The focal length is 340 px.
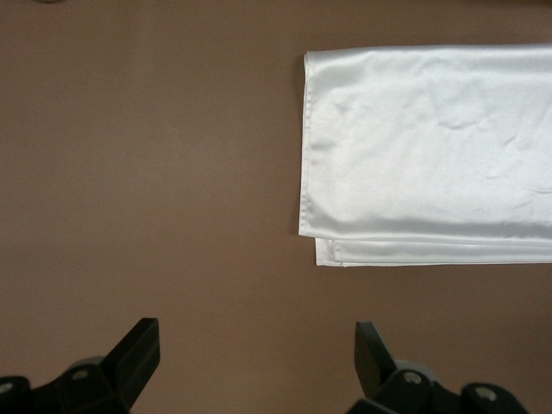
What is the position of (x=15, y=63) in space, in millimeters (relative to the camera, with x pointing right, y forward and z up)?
(-456, 574, 255)

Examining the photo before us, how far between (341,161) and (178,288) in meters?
0.363

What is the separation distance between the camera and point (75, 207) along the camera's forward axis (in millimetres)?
592

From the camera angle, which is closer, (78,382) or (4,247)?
(78,382)

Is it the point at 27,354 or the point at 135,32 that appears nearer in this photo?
the point at 135,32

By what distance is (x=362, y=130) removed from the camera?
0.558 meters

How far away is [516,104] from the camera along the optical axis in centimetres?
54.5

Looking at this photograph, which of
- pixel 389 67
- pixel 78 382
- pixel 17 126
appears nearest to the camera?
pixel 78 382

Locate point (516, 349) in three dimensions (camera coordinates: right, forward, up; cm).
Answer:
(41.6, 58.1, -24.4)

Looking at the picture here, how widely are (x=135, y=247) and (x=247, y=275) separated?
20.5cm

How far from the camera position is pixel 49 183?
23.23 inches

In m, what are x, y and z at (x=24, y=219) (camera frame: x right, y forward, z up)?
(-0.458, 0.597, -0.016)

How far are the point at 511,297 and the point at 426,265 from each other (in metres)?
0.159

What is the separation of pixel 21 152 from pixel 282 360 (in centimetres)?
59.4

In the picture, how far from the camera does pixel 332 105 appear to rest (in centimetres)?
55.4

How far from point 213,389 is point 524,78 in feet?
2.484

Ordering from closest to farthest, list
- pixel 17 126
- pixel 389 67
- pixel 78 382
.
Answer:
pixel 78 382, pixel 389 67, pixel 17 126

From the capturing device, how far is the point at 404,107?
552 millimetres

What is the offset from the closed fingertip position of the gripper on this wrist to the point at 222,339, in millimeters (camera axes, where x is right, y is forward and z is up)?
(-90, 438, -170)

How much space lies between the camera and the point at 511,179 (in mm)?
555

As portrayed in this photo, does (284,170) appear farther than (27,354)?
No

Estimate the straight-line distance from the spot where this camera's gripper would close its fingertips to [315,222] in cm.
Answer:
40.9

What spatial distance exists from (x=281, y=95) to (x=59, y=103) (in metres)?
0.387

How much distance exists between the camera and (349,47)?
0.550m

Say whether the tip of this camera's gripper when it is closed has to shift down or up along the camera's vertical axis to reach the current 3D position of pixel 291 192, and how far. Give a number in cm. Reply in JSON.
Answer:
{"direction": "up", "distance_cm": 9.3}

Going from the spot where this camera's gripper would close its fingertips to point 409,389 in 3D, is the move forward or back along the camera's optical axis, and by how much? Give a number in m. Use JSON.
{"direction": "back", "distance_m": 0.065}

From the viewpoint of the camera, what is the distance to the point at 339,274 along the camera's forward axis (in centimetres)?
58.3
